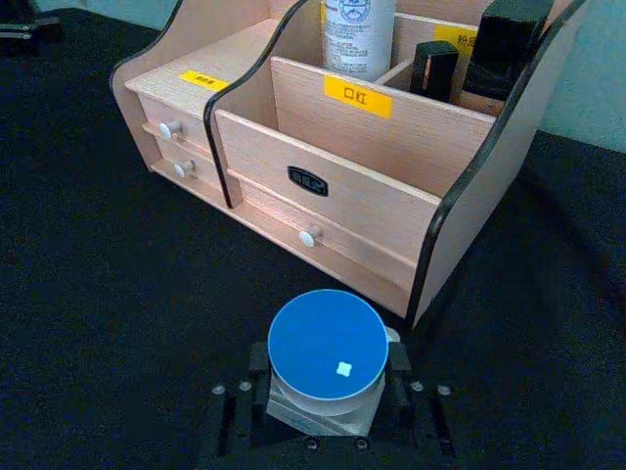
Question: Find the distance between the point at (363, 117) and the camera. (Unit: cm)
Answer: 24.7

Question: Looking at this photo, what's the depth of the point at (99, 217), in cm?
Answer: 32.0

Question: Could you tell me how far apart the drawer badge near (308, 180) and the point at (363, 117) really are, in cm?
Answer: 5.8

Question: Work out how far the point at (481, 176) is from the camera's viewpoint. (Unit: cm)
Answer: 19.4

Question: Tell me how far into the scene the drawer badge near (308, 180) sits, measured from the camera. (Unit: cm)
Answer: 22.8

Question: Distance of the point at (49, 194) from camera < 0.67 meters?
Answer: yes

